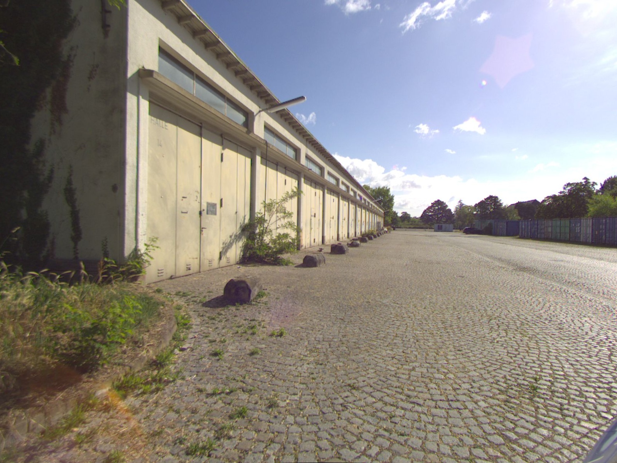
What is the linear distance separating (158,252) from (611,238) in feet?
133

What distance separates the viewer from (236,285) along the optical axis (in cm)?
672

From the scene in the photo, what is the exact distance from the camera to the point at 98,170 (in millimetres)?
7023

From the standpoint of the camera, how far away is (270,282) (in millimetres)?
8605

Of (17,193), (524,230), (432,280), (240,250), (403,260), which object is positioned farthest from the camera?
(524,230)

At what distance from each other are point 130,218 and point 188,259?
231cm

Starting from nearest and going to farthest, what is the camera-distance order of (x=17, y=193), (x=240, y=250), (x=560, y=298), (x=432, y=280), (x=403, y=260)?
1. (x=17, y=193)
2. (x=560, y=298)
3. (x=432, y=280)
4. (x=240, y=250)
5. (x=403, y=260)

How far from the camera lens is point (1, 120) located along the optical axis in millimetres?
7347

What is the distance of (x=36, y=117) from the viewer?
24.0 feet

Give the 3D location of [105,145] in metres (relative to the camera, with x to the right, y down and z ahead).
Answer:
(-3.65, -1.49, 7.01)

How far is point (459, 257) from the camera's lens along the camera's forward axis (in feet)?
59.8

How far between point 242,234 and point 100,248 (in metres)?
5.43

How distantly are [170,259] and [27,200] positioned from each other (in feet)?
9.06

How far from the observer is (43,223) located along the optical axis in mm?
7309

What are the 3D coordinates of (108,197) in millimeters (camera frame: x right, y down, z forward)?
(-3589, -591, 7006)

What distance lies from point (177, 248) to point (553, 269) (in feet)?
43.1

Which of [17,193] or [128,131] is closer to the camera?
[128,131]

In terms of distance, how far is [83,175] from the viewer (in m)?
7.11

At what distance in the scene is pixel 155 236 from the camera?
8018mm

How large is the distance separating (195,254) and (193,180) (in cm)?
172

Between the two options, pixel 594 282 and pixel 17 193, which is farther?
pixel 594 282

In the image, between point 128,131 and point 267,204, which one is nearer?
point 128,131

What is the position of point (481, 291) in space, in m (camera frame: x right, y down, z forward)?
(3.93, 1.30, 8.55)
